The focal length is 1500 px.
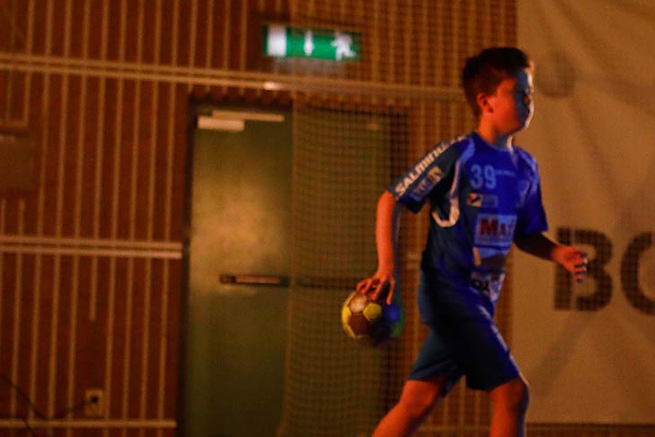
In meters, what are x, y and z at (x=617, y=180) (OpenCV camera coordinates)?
(2.55, -0.33, 13.04)

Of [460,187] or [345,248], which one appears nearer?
[460,187]

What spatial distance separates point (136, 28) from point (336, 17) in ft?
5.50

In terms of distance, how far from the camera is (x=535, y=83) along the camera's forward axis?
12602 millimetres

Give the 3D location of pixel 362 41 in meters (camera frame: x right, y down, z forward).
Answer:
(0.31, -1.53, 12.97)

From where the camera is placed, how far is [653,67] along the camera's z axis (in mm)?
13213

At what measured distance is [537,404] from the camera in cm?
1267

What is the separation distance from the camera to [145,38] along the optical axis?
1259 centimetres

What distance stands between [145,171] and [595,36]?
13.3ft

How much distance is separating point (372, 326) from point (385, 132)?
7055 millimetres

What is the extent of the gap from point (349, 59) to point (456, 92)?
1049mm

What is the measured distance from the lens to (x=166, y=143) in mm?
12597

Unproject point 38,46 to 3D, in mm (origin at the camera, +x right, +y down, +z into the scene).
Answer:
(-2313, -1387, 12343)

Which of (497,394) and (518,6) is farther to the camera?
(518,6)

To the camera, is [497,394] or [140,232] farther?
[140,232]

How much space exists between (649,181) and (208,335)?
408cm

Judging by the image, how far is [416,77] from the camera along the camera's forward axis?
13114 mm

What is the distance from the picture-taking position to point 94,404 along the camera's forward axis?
12188mm

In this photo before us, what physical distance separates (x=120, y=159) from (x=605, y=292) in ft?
14.0

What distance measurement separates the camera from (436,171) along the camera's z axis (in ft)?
20.6

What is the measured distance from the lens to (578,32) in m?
13.0
